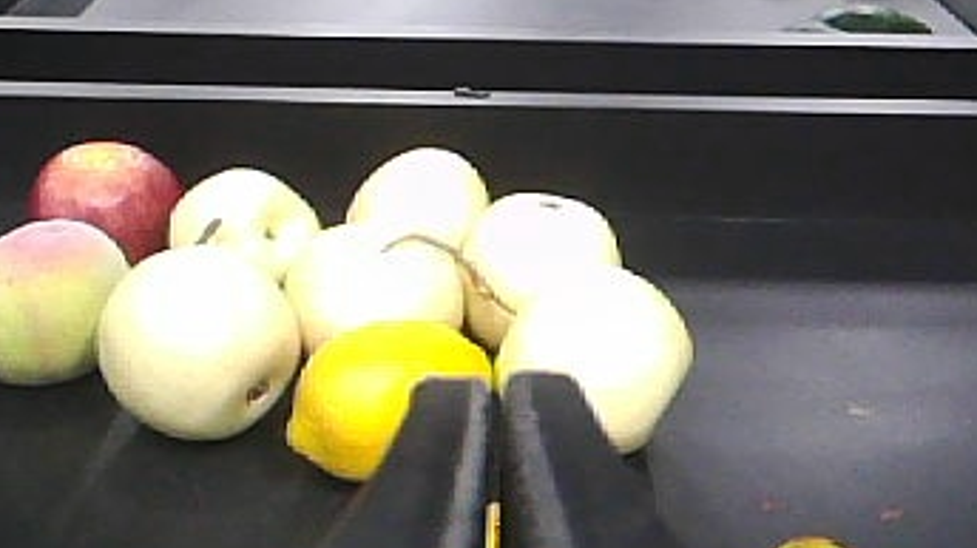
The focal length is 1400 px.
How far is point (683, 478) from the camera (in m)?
0.590
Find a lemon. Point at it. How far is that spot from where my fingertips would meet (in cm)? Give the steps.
Where the fingertips would meet: at (490, 480), depth: about 12.0 cm
Lemon: at (353, 398), depth: about 56.1 cm
Ahead = object depth - fingertip depth = 56.1 - 12.0 = 44.1 cm
Right of the fingertips: about -5.4 cm
Down from the fingertips: about 7.7 cm
Total distance = sqrt(ahead^2 + right^2 + down^2) = sqrt(44.1^2 + (-5.4)^2 + 7.7^2) = 45.1 cm
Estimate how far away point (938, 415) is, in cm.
64.0
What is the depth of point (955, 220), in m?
0.835
